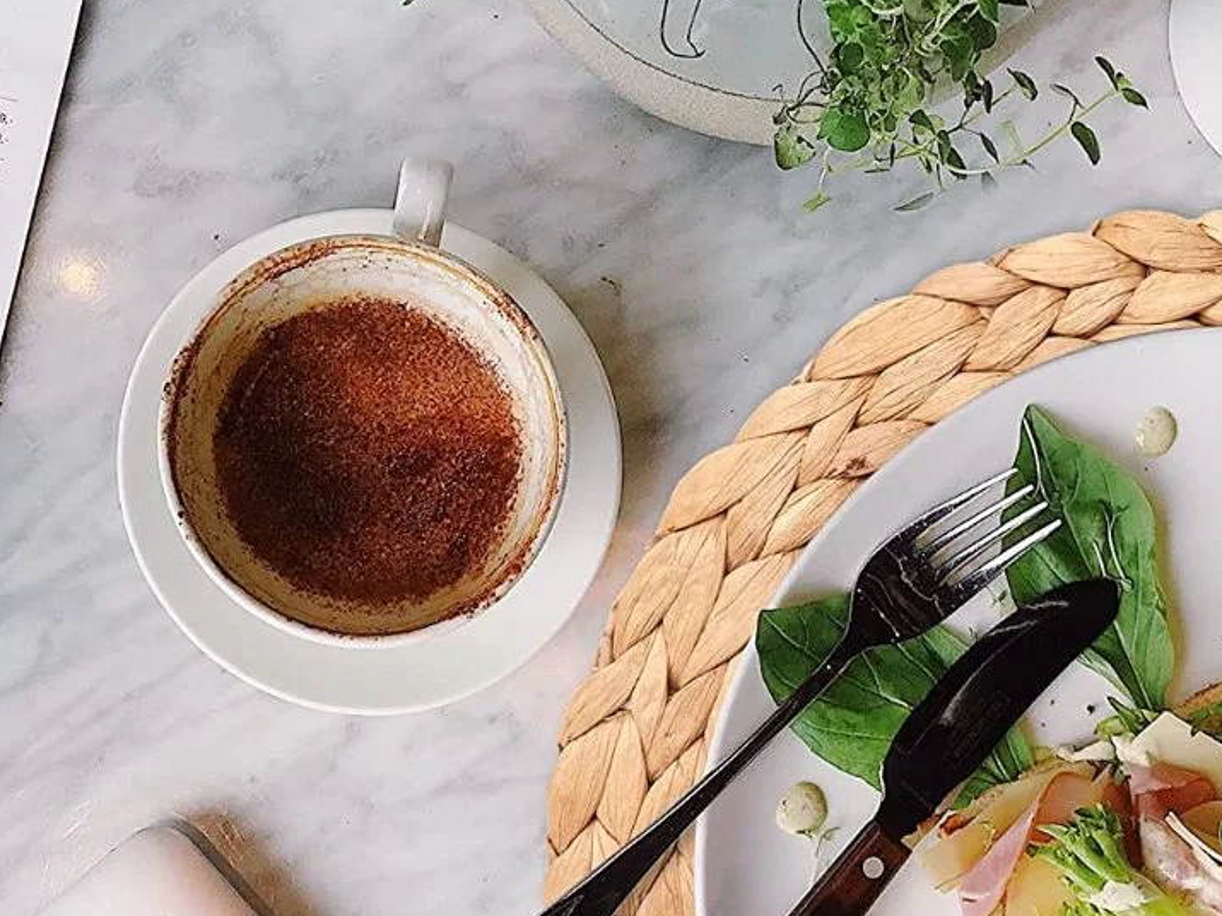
### I'm curious how wide the coffee cup at (364, 431) is. In cm, please. Return JSON.
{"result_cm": 11.0}

### Would you mind estimating how wide the saucer is in cm? Return JSON.
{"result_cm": 13.9}

### Using depth, how far is the steak knife at (875, 845) from the coffee cup at (364, 431) in cm? Return JSON.
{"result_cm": 18.0}

### distance camera the fork at (874, 621)
In cm, please. Return JSON.
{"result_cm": 74.1}

